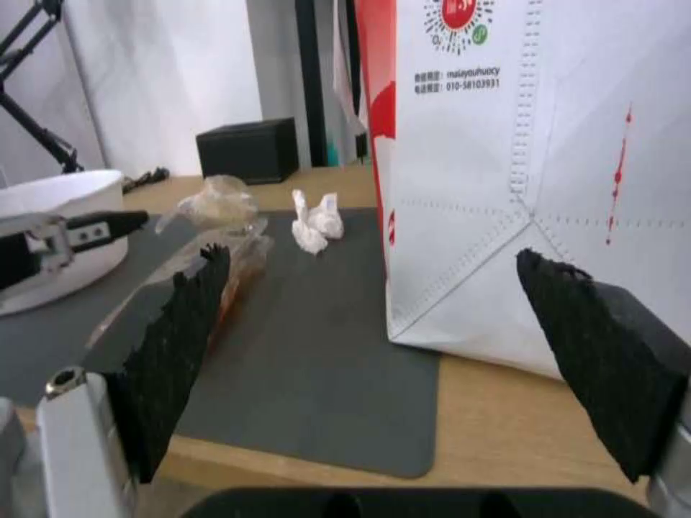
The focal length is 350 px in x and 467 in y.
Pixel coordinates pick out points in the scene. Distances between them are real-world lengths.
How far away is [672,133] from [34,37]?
1.131 metres

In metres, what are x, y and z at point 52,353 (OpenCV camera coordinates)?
(-0.301, 0.072, 0.357)

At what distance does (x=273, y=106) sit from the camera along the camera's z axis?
93.9cm

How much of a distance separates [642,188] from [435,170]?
0.116 metres

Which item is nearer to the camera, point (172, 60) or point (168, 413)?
point (168, 413)

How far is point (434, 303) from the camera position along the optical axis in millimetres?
274

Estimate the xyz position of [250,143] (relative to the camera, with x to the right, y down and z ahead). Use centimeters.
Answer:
(-21.4, -19.4, 77.6)

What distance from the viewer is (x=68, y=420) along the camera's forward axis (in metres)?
0.061

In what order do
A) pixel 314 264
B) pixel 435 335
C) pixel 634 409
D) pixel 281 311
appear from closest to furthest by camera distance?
pixel 634 409, pixel 435 335, pixel 281 311, pixel 314 264

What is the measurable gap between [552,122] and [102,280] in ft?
1.750

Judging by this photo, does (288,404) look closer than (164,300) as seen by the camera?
No

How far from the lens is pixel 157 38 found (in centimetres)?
90.5

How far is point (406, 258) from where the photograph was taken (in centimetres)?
28.0

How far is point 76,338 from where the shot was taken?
373mm

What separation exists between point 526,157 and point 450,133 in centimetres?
4.9

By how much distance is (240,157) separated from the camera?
0.794 m

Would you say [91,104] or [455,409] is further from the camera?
[91,104]

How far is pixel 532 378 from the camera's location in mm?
257

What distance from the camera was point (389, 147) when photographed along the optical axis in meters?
0.271

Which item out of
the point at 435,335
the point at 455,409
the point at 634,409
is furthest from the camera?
the point at 435,335

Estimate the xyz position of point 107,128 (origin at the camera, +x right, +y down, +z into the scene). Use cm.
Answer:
(-71.8, -29.7, 104.5)

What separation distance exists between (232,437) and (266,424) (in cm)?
2.5

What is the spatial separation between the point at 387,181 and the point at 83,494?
0.249 metres
